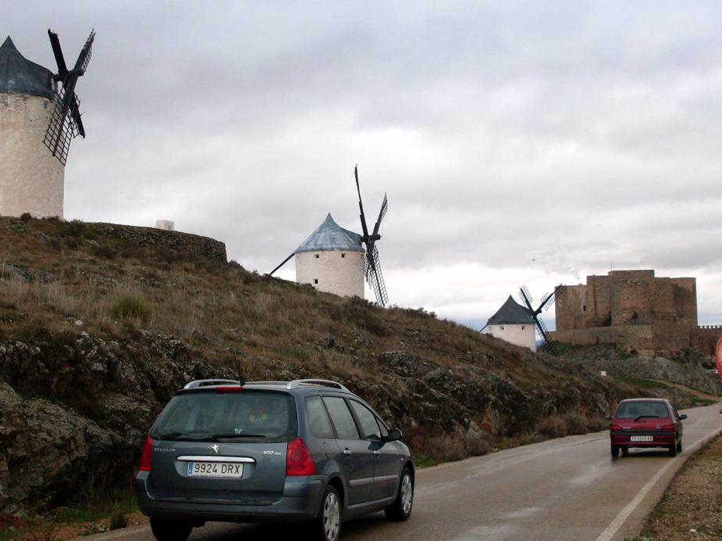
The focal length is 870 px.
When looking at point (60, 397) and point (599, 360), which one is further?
point (599, 360)

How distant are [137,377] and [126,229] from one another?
23096 millimetres

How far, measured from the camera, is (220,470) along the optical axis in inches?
325

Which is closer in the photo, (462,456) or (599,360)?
(462,456)

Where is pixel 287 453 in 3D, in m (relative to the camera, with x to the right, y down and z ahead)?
(-0.69, 1.73, 8.21)

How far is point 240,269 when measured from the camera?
3925 centimetres

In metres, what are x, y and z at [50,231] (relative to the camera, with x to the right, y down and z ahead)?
(-11.48, -1.45, 32.37)

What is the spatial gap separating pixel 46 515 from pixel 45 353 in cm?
275

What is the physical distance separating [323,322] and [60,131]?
50.5 ft

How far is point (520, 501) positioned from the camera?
12.5 metres

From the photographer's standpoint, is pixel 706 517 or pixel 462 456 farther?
pixel 462 456

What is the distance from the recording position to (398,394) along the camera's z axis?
21.7m

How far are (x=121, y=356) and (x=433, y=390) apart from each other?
12.4m

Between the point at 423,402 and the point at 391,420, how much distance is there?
297cm

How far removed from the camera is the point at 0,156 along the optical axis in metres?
34.9

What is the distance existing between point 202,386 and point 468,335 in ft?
118

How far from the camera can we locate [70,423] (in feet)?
38.0

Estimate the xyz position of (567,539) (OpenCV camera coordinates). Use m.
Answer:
(2.25, 2.93, 9.43)

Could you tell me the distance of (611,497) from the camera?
13075mm

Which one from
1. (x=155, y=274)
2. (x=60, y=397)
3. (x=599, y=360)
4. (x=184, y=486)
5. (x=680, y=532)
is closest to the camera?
(x=184, y=486)

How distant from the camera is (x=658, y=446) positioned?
2072 cm

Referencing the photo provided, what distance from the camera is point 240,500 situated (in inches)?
321

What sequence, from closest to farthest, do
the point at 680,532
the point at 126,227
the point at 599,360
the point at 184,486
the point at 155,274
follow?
the point at 184,486 < the point at 680,532 < the point at 155,274 < the point at 126,227 < the point at 599,360
